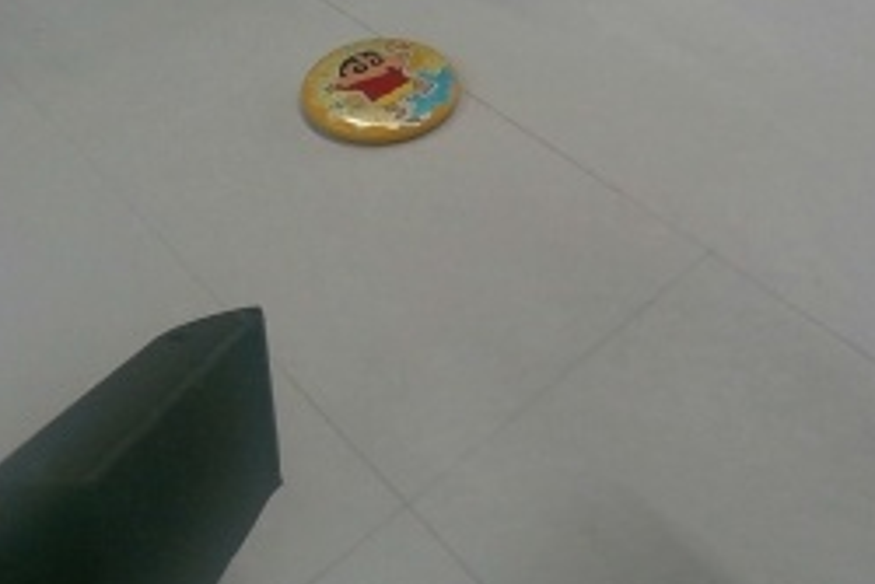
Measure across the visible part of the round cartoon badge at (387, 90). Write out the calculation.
Real size ≈ 4.3 cm
Edges: (302, 90), (456, 90)
Size in pixels = 456 − 302 = 154 px
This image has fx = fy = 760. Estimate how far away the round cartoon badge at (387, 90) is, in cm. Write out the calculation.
Distance from the camera = focal length × real size ÷ size in pixels = 760 × 4.3 ÷ 154 = 21.2 cm
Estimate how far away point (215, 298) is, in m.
0.171
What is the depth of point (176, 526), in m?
0.073
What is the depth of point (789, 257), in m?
0.184
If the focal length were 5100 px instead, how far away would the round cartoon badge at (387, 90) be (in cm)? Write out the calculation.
Distance from the camera = focal length × real size ÷ size in pixels = 5100 × 4.3 ÷ 154 = 142.4 cm
